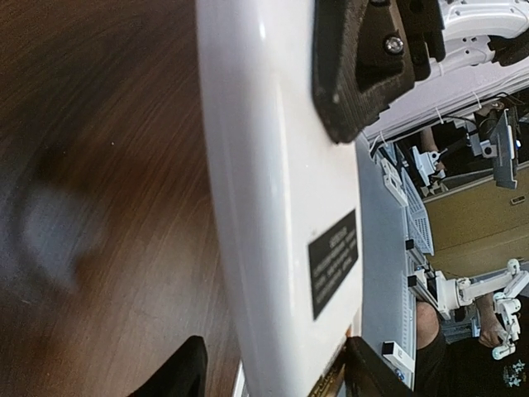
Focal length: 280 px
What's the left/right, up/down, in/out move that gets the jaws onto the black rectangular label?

1.3 centimetres right, then 5.1 centimetres up, then 1.0 centimetres back

